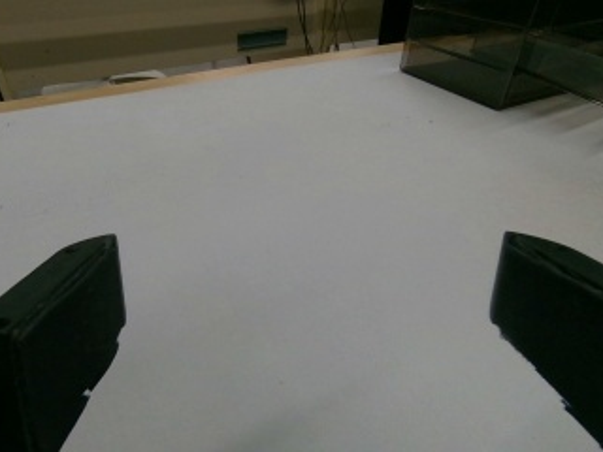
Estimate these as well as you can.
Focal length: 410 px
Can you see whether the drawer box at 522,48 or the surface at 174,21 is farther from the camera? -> the surface at 174,21
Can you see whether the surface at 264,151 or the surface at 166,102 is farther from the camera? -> the surface at 166,102
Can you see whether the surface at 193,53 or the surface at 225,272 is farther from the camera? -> the surface at 193,53
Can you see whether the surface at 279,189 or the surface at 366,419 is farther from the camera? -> the surface at 279,189
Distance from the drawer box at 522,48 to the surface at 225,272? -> 0.322m
